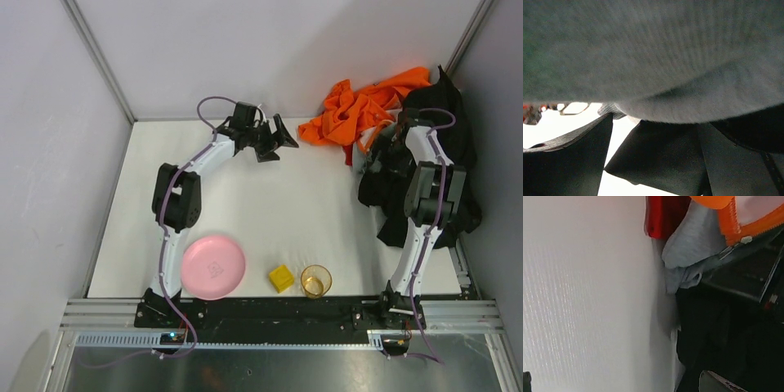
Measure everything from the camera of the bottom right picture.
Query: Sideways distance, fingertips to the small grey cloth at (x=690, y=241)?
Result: right 8.7 cm
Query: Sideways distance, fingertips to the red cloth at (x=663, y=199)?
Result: right 5.7 cm
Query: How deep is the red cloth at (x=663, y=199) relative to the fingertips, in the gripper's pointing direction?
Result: 26.2 cm
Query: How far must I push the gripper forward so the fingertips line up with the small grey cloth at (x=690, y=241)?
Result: 21.4 cm
